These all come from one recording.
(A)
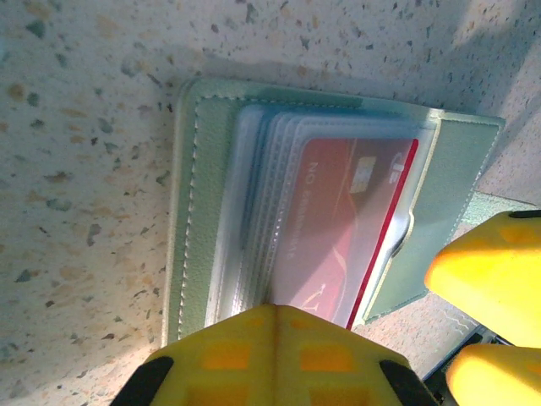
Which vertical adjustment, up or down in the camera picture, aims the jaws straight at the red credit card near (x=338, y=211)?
up

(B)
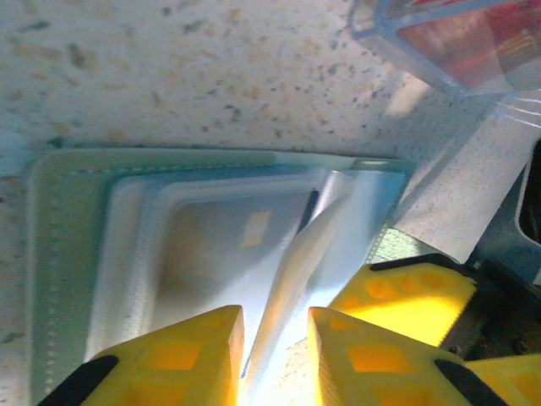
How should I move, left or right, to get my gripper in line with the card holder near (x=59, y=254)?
left

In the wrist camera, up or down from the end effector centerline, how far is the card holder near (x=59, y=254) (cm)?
up by 3 cm

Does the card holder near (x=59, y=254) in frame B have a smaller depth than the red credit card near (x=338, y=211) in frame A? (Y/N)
Y

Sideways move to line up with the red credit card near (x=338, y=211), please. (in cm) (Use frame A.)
right by 2 cm

